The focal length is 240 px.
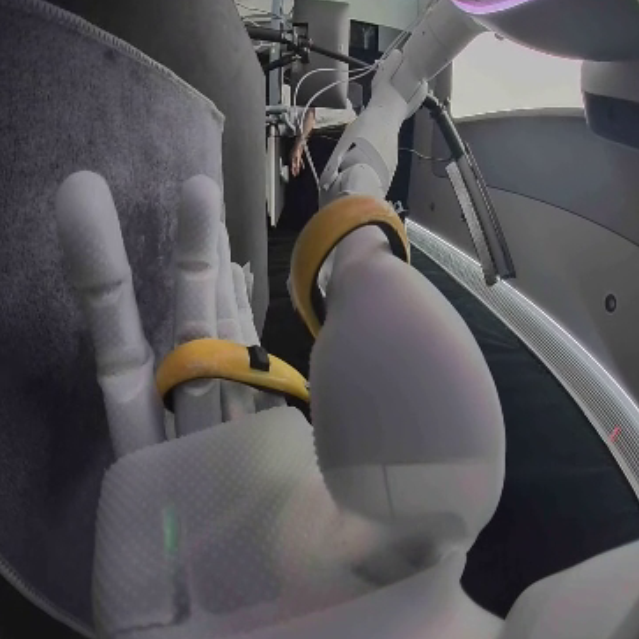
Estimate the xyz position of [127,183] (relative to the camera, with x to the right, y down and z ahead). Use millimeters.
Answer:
(-113, -63, 101)

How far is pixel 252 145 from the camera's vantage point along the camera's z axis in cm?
43.5

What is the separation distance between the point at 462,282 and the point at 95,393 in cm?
219.7

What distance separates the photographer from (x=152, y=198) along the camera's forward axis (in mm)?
128

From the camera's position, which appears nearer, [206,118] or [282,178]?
[206,118]

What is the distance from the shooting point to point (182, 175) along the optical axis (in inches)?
6.54

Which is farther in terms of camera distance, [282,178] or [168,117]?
[282,178]

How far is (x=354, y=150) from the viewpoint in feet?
1.09

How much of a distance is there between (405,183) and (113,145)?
293.9 cm

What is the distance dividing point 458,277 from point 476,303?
27.2 cm

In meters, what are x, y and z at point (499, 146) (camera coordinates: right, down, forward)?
(1.308, -0.941, 1.242)

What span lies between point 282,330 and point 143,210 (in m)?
1.14

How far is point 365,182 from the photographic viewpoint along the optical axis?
30.5cm

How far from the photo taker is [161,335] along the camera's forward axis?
15.0cm

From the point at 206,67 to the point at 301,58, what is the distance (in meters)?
0.65

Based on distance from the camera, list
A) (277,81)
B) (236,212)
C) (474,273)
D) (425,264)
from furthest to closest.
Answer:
1. (425,264)
2. (474,273)
3. (277,81)
4. (236,212)

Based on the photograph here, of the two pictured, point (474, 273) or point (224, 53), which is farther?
point (474, 273)

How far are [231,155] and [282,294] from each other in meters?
1.18

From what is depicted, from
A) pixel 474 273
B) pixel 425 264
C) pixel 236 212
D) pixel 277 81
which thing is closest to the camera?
pixel 236 212

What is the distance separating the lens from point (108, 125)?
7.6 cm

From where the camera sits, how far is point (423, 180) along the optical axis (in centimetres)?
223.4

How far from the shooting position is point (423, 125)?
2100 mm

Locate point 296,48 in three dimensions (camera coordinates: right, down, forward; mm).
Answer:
(-60, -721, 579)
